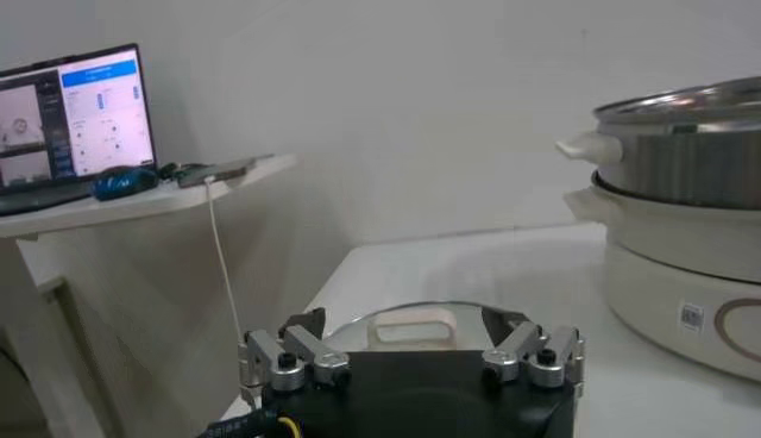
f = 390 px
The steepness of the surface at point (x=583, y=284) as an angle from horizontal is 0 degrees.
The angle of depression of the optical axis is 15 degrees.
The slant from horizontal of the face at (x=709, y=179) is 87 degrees.
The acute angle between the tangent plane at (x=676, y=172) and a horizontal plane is 87 degrees.
